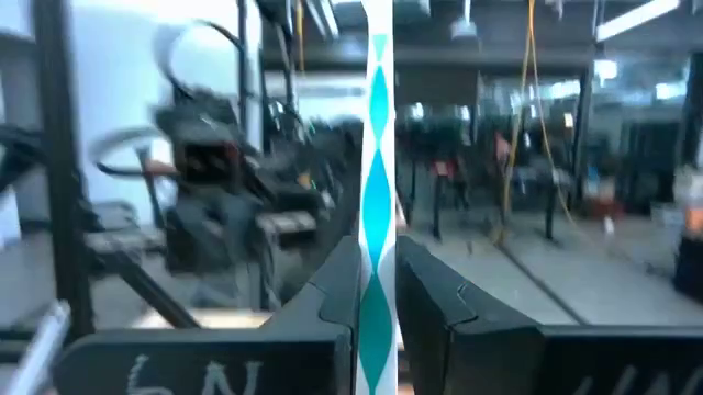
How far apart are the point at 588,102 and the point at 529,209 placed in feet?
4.677

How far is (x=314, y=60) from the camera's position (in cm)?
409.2

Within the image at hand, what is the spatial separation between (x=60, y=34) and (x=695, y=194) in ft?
18.880

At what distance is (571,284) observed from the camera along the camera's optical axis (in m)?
2.848

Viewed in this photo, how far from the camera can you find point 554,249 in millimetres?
3685

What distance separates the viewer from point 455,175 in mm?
4131

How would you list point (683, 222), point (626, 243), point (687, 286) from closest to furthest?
point (687, 286), point (626, 243), point (683, 222)

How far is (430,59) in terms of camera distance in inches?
156.94

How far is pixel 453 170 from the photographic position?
4.123 meters

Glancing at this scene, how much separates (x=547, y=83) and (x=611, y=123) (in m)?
0.963

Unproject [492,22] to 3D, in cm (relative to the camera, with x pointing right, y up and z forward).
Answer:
(160.0, 193.0, 396.9)

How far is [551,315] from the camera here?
2419 mm

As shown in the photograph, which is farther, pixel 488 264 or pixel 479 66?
pixel 479 66

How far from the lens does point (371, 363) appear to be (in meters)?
0.088

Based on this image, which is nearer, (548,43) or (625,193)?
(548,43)

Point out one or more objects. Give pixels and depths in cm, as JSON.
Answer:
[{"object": "light-blue plastic handle", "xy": [377, 209], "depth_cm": 10.0}]

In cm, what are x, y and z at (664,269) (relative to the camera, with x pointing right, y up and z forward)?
(279.3, -66.3, 314.1)

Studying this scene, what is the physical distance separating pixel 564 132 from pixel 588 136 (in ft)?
1.061
